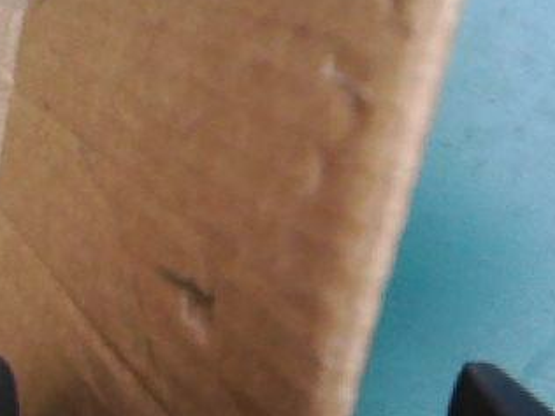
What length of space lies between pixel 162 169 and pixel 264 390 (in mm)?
32

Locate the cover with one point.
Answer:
[208,146]

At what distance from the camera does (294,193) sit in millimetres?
83

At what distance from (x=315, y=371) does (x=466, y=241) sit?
0.105 metres

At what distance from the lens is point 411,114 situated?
7.5 cm

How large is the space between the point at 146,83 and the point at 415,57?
0.046m

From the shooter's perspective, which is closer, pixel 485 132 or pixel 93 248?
pixel 93 248

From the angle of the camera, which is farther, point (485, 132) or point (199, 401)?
point (485, 132)

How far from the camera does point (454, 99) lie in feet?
0.568

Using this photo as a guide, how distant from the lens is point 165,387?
9.9 cm

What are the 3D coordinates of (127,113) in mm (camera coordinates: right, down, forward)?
(-20, -13, 114)

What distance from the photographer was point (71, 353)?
0.122 m

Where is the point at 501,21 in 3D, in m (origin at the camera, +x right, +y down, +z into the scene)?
(0.043, -0.036, 0.170)

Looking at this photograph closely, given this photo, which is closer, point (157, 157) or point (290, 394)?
point (290, 394)

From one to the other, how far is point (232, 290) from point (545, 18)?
0.107 m

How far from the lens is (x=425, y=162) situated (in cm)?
17.5

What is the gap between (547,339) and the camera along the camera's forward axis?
180 mm

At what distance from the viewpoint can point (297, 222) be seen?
8.2 centimetres
